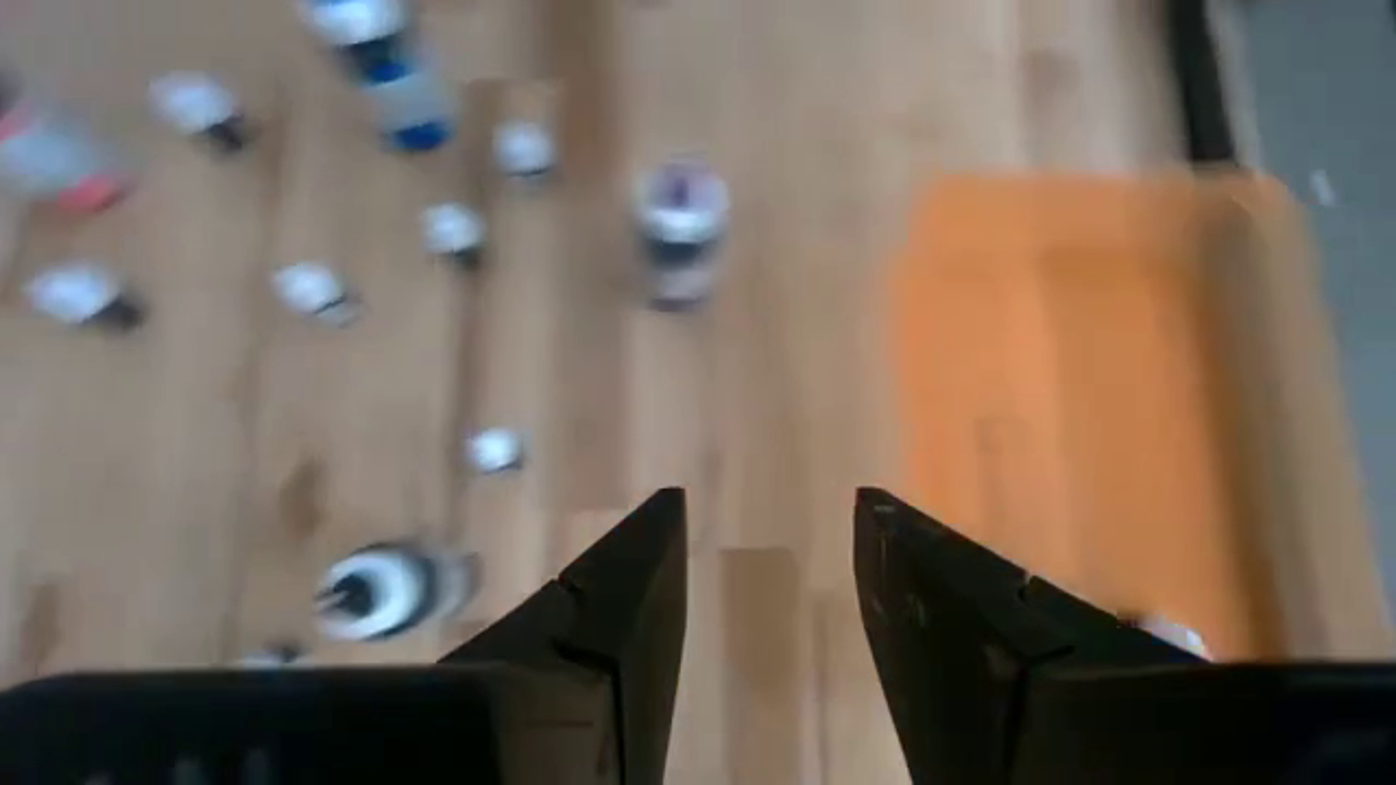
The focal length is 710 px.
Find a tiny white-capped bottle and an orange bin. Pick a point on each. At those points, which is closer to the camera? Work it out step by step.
Tiny white-capped bottle: pixel (308, 284), depth ≈ 31.1 cm
Orange bin: pixel (1126, 439), depth ≈ 36.8 cm
Comparison: 31.1 < 36.8
Closer to the camera: tiny white-capped bottle
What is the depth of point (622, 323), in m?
0.357
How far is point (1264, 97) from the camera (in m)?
0.415
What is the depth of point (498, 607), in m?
0.327
